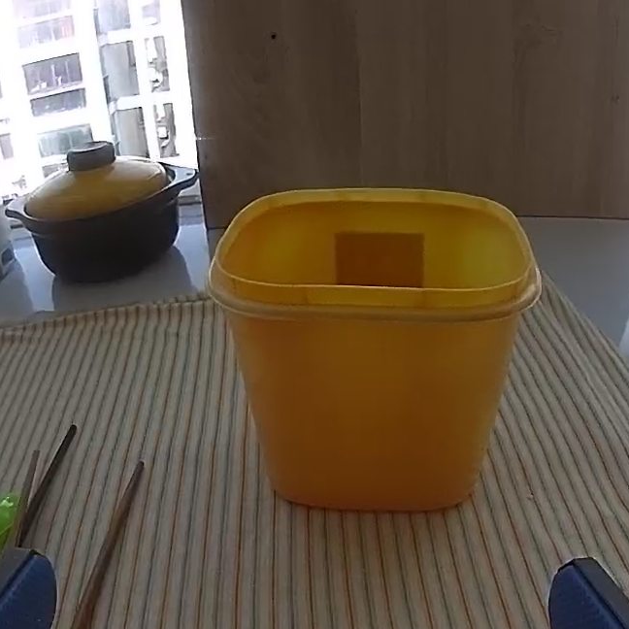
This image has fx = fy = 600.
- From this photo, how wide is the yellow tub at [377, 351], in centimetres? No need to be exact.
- ~12 centimetres
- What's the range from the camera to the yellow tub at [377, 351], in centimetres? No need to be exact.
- ~24 centimetres
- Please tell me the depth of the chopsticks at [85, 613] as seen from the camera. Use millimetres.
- ~272 millimetres
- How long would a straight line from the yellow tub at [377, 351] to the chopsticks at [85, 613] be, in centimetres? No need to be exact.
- ~19 centimetres
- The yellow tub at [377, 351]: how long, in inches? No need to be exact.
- ~7 inches
